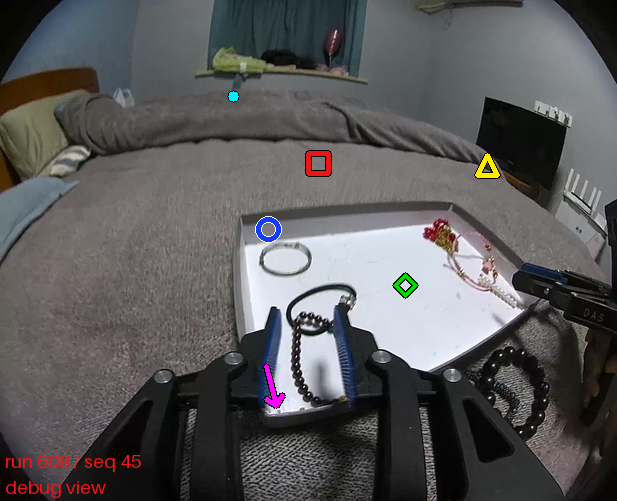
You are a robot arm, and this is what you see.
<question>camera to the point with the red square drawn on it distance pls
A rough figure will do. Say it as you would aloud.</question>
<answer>four hundred eighty-nine millimetres</answer>
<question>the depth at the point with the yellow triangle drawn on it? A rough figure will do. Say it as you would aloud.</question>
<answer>seven hundred fifty-two millimetres</answer>
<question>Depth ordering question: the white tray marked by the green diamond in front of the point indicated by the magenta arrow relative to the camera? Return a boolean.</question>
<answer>false</answer>
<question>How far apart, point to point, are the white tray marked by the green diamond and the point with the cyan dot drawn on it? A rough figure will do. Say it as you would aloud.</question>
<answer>one thousand seventy-six millimetres</answer>
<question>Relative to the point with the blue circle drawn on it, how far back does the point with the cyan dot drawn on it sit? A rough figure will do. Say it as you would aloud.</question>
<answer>six hundred fourteen millimetres</answer>
